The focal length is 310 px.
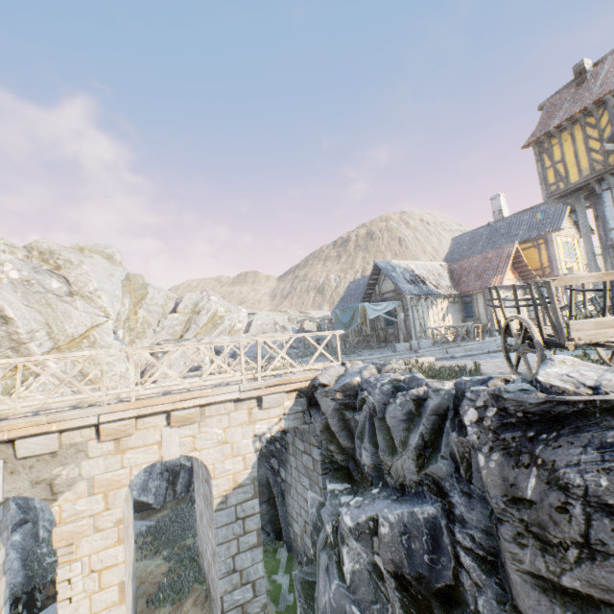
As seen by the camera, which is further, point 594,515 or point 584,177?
point 584,177

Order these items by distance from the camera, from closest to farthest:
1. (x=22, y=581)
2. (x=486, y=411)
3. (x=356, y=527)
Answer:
(x=486, y=411) < (x=356, y=527) < (x=22, y=581)

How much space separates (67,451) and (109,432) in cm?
84

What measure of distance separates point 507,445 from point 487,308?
1982 centimetres

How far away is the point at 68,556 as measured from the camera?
6.13 m

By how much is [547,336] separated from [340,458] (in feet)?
17.7

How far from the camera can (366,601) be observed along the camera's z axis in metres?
5.29

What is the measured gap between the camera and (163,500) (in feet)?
55.1

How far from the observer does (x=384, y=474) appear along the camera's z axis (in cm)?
621

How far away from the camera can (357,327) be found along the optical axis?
26.3 meters

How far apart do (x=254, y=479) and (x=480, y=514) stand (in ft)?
18.1

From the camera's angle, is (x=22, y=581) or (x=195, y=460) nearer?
(x=195, y=460)

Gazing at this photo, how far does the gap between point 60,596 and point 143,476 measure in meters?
12.6

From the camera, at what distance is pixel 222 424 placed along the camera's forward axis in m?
7.80

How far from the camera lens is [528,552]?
346 centimetres

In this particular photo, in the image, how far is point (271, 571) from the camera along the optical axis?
10.1 m

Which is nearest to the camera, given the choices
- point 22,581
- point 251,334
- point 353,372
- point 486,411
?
point 486,411

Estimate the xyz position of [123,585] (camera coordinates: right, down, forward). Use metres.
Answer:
(-3.86, 5.85, 6.45)

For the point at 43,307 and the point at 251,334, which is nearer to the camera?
the point at 43,307

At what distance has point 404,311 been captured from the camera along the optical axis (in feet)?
68.4

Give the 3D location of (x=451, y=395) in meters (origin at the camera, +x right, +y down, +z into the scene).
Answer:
(2.42, 1.49, 5.15)

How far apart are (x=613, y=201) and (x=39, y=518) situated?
97.8ft

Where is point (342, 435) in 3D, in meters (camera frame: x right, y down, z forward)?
(0.84, 3.08, 7.39)
